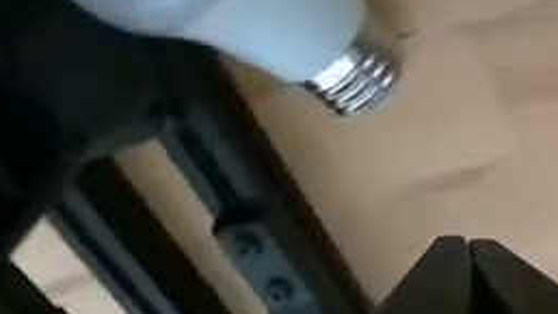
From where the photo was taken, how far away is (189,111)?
0.189 metres

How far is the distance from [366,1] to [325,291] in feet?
0.324

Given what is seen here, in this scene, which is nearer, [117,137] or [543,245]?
[117,137]

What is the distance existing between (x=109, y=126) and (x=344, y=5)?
0.059 metres

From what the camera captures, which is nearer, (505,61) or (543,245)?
(505,61)

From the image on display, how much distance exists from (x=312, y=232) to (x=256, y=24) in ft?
0.344

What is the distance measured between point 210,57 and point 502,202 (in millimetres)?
97

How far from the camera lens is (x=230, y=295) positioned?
0.266m

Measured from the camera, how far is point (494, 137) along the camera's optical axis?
0.194 m

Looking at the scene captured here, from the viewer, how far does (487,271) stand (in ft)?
0.282

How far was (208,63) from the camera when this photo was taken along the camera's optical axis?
198 mm

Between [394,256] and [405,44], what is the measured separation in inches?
3.22

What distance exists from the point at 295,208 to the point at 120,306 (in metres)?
0.084

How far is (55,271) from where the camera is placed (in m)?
0.277

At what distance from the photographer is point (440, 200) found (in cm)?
21.4

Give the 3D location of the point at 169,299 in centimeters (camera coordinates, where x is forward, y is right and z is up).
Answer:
(25.6, -3.7, -5.0)

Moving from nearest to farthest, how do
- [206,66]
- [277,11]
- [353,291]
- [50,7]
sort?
1. [277,11]
2. [50,7]
3. [206,66]
4. [353,291]

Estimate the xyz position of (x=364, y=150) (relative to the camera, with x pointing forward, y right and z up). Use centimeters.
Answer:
(21.2, 2.6, 0.2)

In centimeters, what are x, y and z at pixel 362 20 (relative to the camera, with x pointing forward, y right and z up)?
(17.3, 2.1, 3.4)

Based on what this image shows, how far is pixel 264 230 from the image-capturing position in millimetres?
215

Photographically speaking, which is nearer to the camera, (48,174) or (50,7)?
(48,174)

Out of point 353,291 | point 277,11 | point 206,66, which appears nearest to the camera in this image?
point 277,11

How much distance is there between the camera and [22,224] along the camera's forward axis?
145 mm
